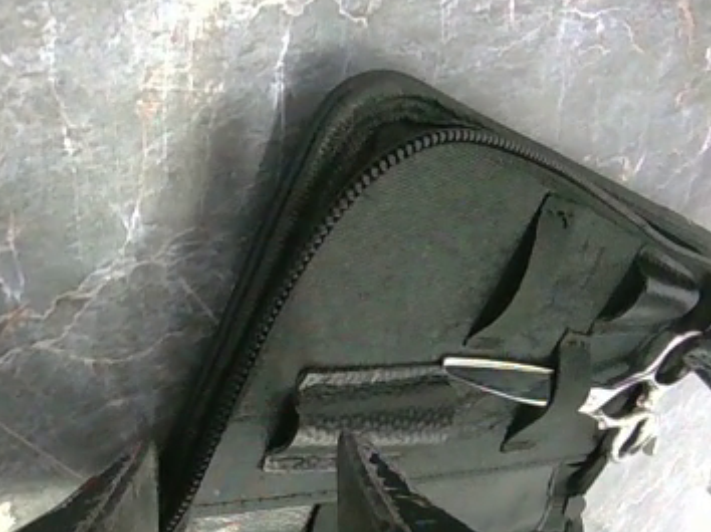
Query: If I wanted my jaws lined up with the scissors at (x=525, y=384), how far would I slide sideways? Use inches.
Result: For the scissors at (x=525, y=384): 3.1 inches to the right.
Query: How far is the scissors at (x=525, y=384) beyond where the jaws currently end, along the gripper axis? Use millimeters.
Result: 55 millimeters.
